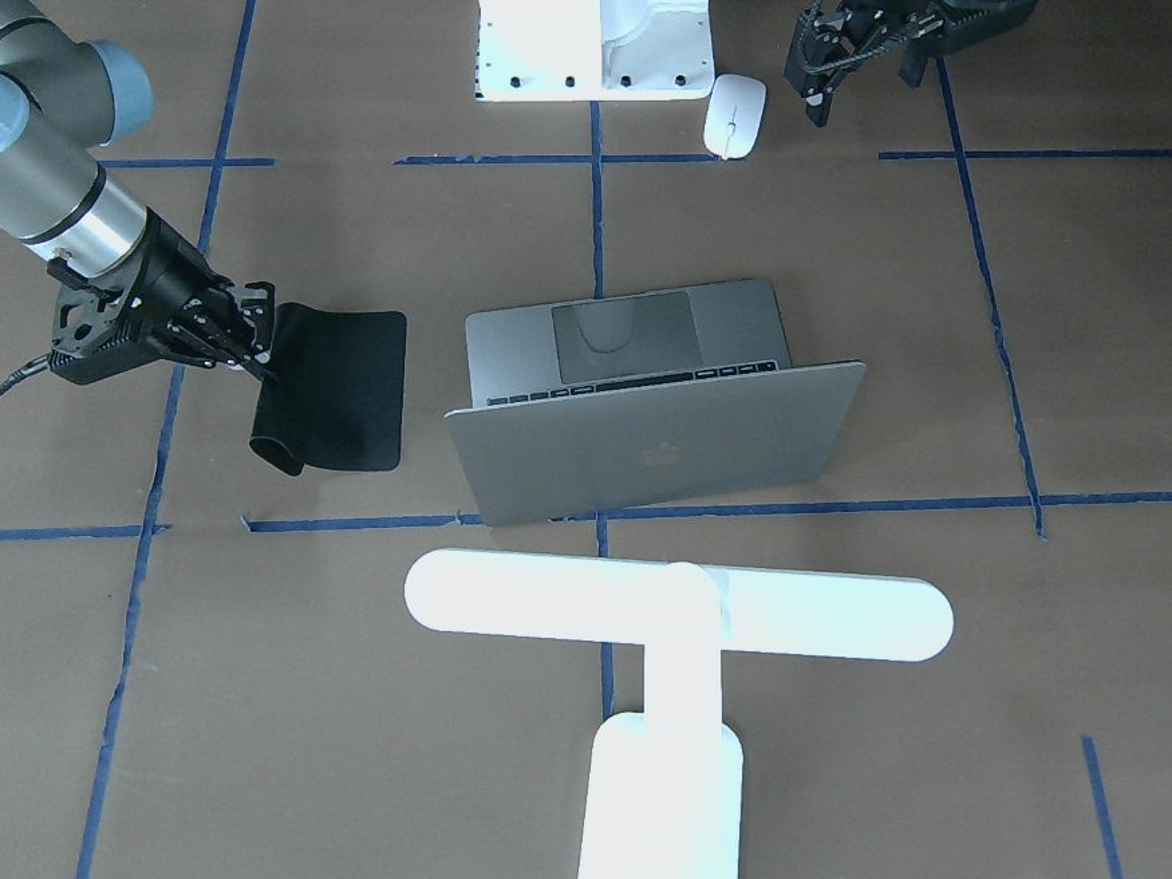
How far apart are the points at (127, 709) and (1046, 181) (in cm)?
102.1
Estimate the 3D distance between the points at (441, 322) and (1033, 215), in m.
0.634
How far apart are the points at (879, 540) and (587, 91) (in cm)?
57.1
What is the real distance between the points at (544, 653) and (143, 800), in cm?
32.8
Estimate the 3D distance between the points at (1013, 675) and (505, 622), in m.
0.516
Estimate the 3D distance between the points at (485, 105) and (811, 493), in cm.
55.4
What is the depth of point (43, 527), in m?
0.809
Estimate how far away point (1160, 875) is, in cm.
73.3
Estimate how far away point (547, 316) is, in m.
0.903
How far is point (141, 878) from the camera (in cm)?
70.4
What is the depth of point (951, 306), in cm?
94.1
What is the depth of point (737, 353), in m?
0.893
